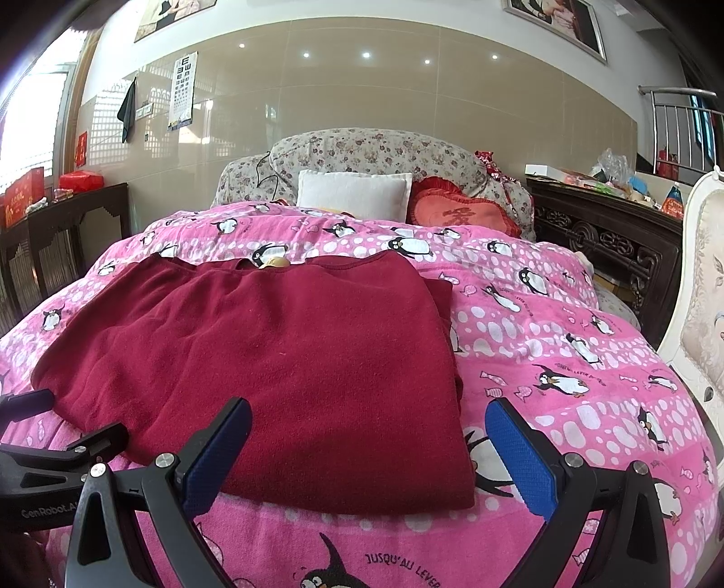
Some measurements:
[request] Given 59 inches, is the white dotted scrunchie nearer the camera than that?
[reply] White dotted scrunchie not visible.
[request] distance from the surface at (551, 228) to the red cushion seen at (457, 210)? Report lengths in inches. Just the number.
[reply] 22.9
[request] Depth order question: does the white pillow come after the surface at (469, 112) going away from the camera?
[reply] No.
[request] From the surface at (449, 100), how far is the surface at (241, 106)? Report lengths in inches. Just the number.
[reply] 42.1
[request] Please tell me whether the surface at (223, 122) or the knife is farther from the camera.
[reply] Not visible.
